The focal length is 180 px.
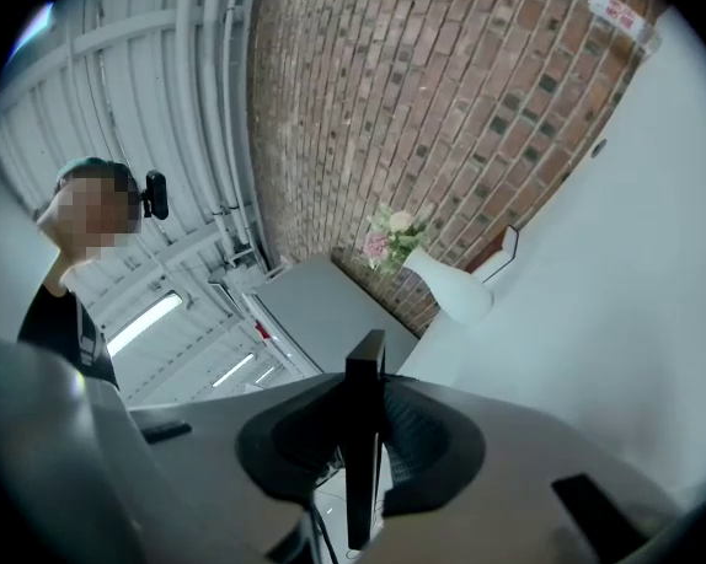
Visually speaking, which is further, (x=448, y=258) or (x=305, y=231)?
(x=305, y=231)

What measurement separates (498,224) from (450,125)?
1.127ft

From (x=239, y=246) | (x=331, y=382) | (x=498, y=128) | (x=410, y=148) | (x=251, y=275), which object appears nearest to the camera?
(x=331, y=382)

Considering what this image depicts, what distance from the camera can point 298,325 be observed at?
936 mm

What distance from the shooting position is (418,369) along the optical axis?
1.510ft

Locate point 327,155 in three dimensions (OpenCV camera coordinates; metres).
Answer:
(-0.129, -0.620, 0.796)

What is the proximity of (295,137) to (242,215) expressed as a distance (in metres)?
1.118

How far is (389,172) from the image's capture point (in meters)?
0.650

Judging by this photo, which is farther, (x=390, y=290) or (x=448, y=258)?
(x=390, y=290)

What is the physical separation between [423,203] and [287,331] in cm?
85.8

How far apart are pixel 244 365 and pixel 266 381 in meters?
1.009

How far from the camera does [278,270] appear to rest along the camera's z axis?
178.0cm

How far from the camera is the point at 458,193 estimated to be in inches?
20.54

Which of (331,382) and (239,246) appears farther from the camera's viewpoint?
(239,246)

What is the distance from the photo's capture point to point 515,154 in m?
0.334

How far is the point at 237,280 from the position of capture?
2356 mm

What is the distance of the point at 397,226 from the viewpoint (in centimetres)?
34.8

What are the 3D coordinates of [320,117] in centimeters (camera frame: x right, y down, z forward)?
(-16.1, -76.3, 68.0)

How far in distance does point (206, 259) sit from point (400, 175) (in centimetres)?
260.2

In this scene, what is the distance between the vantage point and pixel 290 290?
1.035 m

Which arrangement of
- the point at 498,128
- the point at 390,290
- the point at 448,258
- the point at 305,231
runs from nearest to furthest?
1. the point at 498,128
2. the point at 448,258
3. the point at 390,290
4. the point at 305,231

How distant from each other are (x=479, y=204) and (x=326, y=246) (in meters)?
0.983

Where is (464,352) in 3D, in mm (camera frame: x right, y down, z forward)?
(219, 141, 318)
